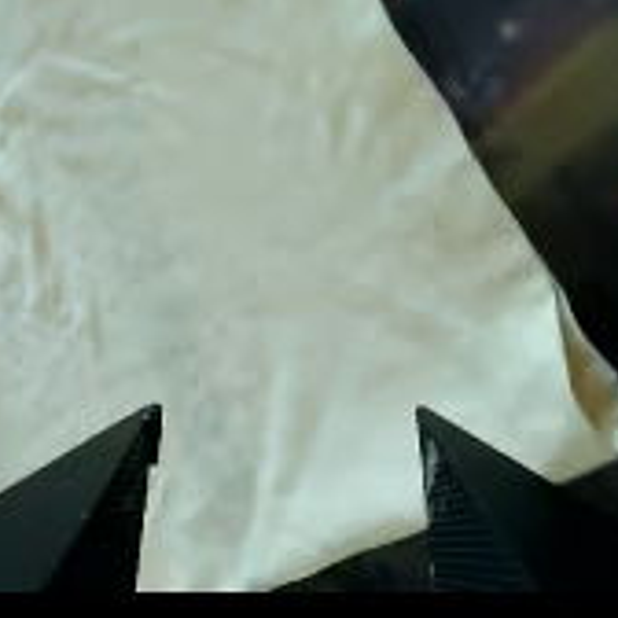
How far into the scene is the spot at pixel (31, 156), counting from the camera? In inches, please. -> 18.5 inches.
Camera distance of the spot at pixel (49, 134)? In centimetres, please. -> 44.7 centimetres.
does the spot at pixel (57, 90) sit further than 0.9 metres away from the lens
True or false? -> False.
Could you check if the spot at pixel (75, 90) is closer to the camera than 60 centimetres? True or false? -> True.
